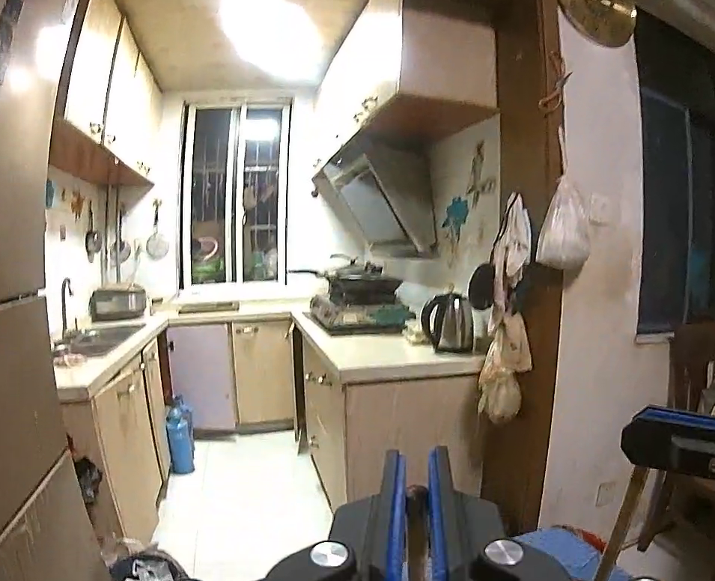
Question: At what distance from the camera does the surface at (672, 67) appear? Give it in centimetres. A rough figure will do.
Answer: 143

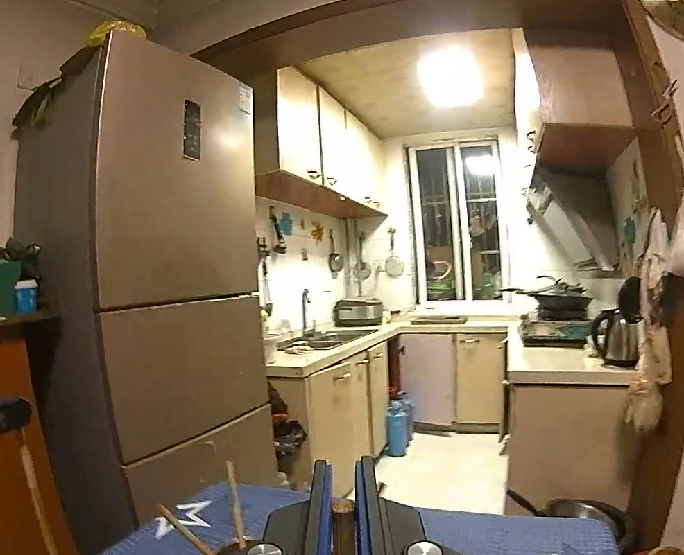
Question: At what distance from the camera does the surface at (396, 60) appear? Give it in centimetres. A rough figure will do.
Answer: 215

